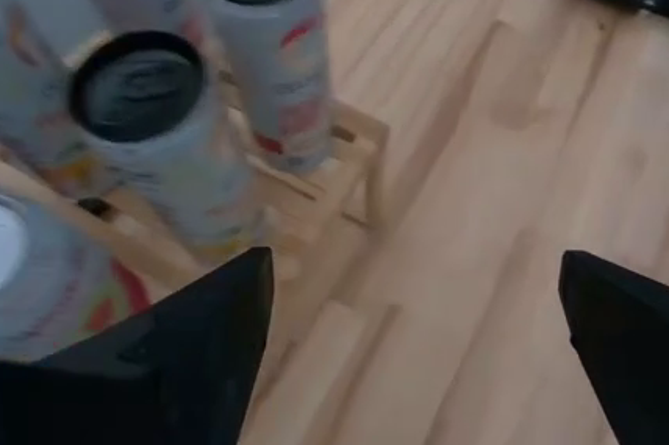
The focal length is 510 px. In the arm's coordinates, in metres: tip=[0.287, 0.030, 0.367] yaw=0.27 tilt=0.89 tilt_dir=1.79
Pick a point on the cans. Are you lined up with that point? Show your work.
Cans: at (168, 139)
Spot straight below the gripper: (367, 439)
Error right in the picture ~ -0.089 m
Error up in the picture ~ 0.076 m
Picture right, in the arm's axes = (cos(yaw), sin(yaw)) = (cos(0.27), sin(0.27)) = (0.964, 0.267)
Picture up, in the arm's axes = (-sin(yaw), cos(yaw)) = (-0.267, 0.964)
Move = error right * picture right + error up * picture up = -0.089 * (0.964, 0.267) + 0.076 * (-0.267, 0.964) = (-0.106, 0.050) m
New position = tip + move = (0.287, 0.030) + (-0.106, 0.050) = (0.181, 0.080) m
Length of the move = sqrt((-0.106)**2 + 0.050**2) = 0.117 m
Lined up (within 0.02 m)? 0.117 >= 0.02, so no
